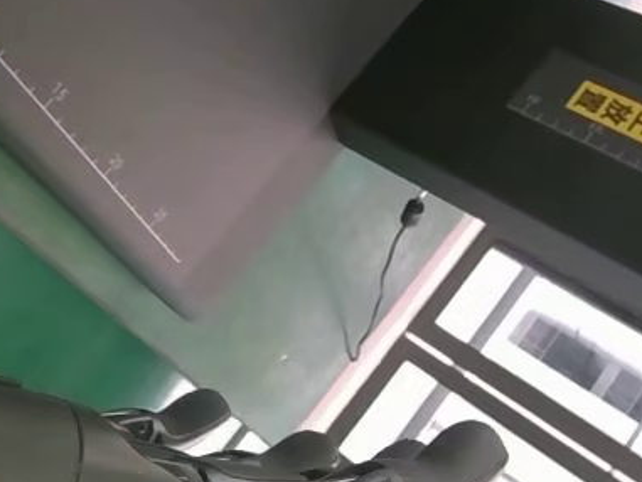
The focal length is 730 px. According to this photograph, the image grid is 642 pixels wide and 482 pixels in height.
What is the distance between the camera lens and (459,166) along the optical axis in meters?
0.34

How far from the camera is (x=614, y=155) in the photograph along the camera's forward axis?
32.0 cm

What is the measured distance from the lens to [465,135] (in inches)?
13.43

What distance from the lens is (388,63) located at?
0.37 metres

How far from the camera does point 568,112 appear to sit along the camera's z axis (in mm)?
334
